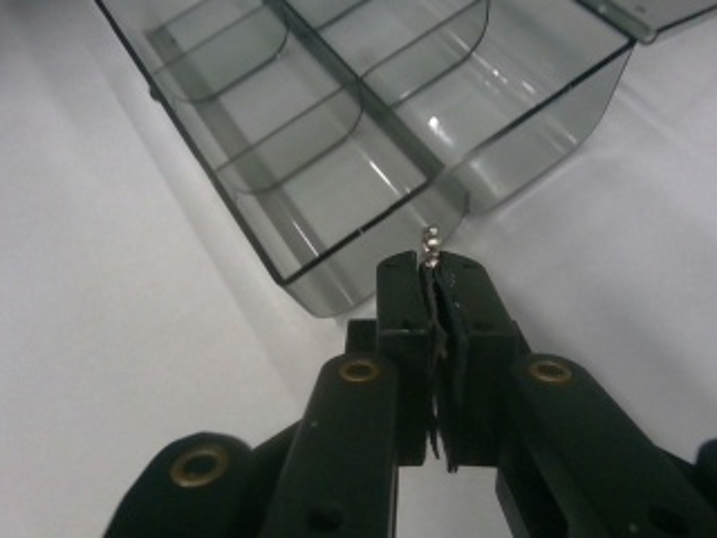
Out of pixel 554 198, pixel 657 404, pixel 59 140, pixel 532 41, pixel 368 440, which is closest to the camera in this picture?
pixel 368 440

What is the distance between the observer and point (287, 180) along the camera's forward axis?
0.635 ft

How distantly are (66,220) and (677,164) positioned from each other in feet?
0.788

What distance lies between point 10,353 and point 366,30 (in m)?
0.196

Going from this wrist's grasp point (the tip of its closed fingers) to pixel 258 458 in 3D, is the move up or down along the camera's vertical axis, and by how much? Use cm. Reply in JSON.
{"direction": "down", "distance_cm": 1.7}

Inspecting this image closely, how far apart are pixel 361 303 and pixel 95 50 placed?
0.645ft

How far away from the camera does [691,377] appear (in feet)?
0.461

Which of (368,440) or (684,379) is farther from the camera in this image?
(684,379)

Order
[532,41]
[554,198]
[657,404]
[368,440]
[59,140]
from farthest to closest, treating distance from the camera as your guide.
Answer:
[59,140] → [532,41] → [554,198] → [657,404] → [368,440]

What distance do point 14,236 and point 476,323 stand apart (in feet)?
0.707

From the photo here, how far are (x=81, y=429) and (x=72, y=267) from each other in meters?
0.065

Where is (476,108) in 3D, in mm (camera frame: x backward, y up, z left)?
(-189, 63, -46)

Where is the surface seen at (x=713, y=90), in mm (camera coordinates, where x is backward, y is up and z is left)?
(-173, 66, -131)

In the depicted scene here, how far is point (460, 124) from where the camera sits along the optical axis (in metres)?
0.188

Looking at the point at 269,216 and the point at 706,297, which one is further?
the point at 269,216

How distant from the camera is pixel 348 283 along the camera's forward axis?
0.154 metres

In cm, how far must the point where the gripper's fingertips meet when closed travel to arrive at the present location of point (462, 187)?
4.8

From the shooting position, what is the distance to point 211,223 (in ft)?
0.639

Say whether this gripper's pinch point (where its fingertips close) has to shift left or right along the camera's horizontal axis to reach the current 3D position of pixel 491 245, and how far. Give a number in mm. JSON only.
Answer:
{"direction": "right", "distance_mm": 33}

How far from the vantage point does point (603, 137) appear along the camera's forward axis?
17.5 centimetres

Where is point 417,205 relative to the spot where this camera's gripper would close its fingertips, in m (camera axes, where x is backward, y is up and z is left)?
(-0.023, 0.024, -0.003)

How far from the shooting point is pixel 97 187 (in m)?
0.214

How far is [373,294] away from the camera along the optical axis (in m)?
0.170

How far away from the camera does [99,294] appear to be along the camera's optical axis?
0.193 meters

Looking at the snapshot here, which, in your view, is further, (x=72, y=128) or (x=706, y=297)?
(x=72, y=128)

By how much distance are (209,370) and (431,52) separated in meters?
0.155

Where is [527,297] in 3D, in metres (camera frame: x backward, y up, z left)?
(-0.159, -0.009, -0.056)
